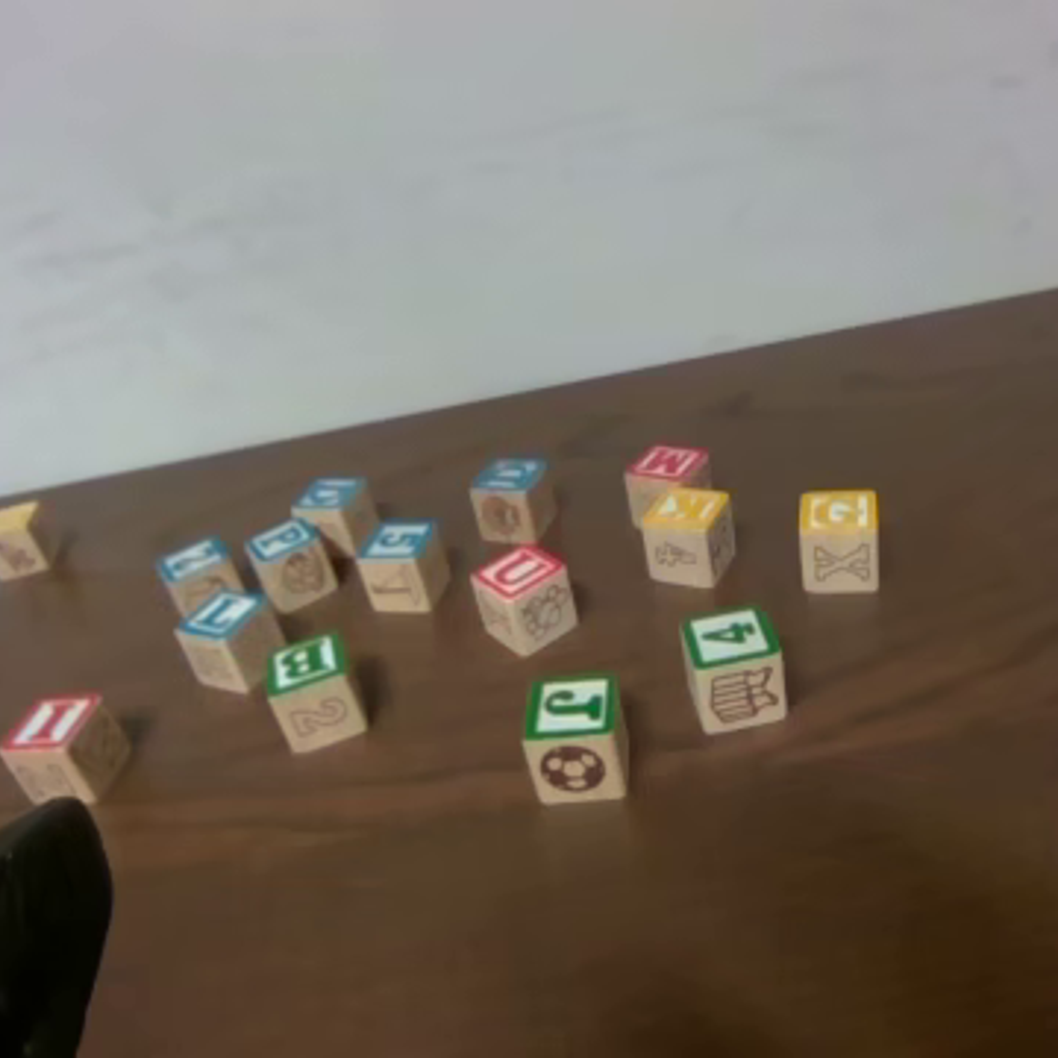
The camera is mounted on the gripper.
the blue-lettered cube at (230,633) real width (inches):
1.5
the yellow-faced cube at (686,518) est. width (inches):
1.5
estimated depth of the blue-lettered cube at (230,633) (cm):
39.3
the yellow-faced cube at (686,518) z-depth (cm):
40.1
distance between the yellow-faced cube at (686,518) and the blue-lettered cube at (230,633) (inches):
7.7
